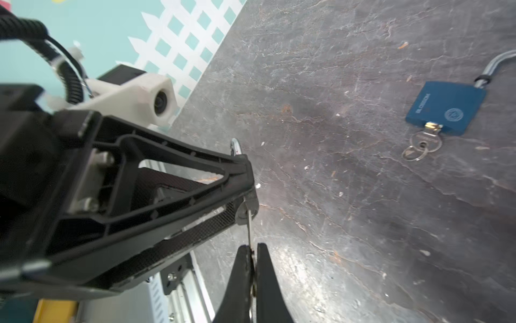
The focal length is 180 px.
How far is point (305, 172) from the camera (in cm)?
21.7
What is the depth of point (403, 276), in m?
0.14
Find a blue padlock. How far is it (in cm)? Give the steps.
Pixel: (447, 103)
Endpoints: (441, 124), (451, 82)
Size in pixels = √((451 − 441)² + (124 − 82)²) = 43 px
Actual size ≈ 3.5 cm
Depth = focal length × actual size / size in pixels = 180 × 3.5 / 43 = 14.7 cm
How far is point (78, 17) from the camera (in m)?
0.36
